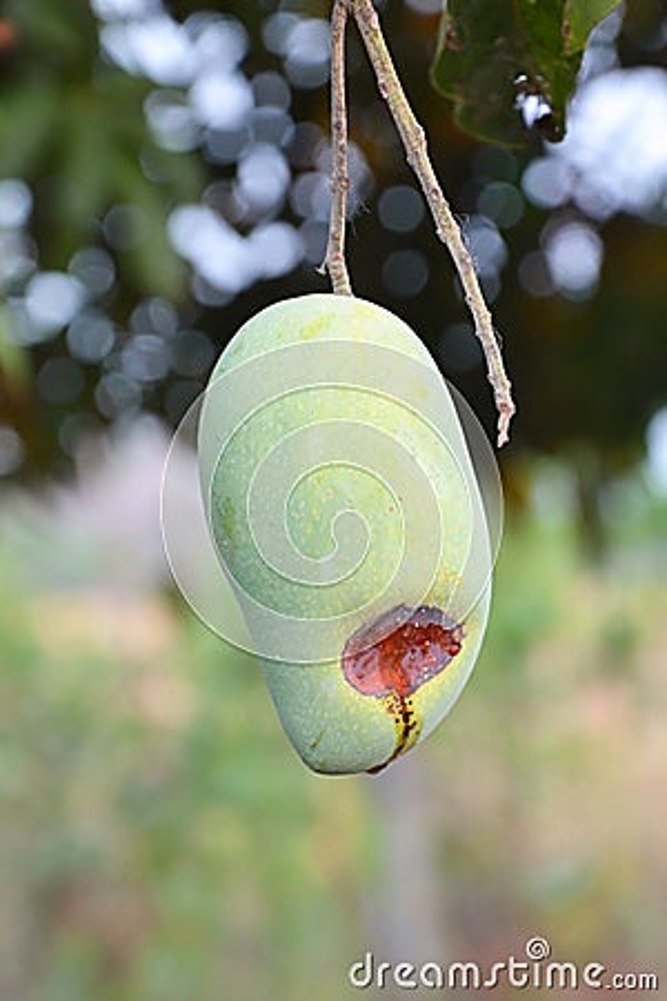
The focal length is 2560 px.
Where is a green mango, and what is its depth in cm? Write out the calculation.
Position in the image: (345, 526)
Opposite edges: (305, 299), (385, 761)
Apparent span = √((385 - 305)² + (761 - 299)²) = 469 px
True span ≈ 12.0 cm
Depth = focal length × true span / apparent span = 2560 × 12.0 / 469 = 65.5 cm
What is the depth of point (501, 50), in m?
0.786
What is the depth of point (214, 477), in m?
0.672
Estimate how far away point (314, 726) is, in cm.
65.4
